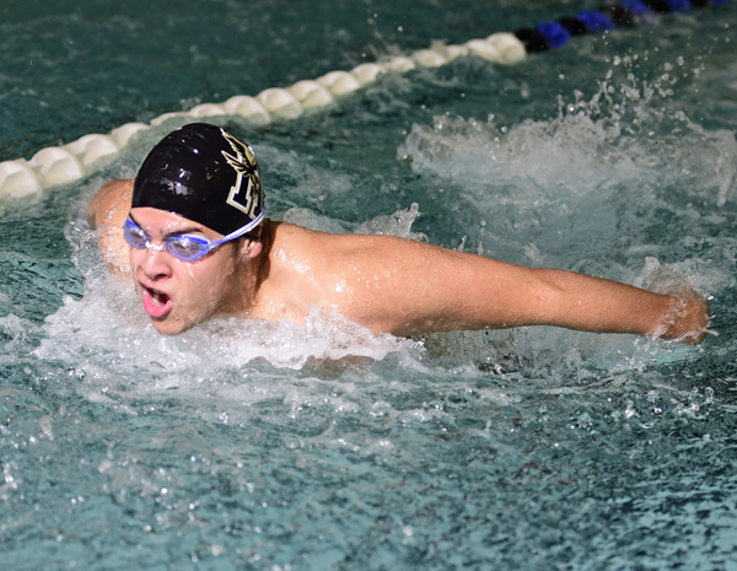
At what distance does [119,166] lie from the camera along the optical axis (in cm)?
737

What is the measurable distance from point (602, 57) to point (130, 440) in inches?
298

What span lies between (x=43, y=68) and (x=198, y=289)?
6097 millimetres

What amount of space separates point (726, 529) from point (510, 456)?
633 mm

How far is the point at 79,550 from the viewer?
3.52 meters

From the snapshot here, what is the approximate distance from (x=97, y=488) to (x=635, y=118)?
562 cm

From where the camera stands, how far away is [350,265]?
174 inches

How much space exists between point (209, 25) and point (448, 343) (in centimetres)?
720

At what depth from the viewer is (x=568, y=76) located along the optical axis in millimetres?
10297

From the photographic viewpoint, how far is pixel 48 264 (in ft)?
19.1

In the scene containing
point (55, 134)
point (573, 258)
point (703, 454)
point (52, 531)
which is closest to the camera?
point (52, 531)

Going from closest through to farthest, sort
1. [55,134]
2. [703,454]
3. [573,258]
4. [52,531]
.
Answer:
[52,531], [703,454], [573,258], [55,134]

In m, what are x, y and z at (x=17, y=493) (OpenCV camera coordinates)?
(-0.88, 0.52, 3.79)

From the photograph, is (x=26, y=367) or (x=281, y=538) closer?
(x=281, y=538)

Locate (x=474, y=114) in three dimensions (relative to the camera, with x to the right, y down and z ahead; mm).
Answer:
(638, -1025, 9070)

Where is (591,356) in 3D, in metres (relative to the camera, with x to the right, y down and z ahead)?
(0.81, 0.26, 5.47)

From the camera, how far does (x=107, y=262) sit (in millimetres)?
5258

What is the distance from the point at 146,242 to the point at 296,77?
650cm

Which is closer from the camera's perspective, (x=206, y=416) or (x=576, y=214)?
(x=206, y=416)

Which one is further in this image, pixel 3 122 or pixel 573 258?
pixel 3 122

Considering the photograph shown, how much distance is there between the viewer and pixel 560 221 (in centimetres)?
696

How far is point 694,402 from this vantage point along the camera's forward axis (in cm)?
476

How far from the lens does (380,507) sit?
3.82 meters
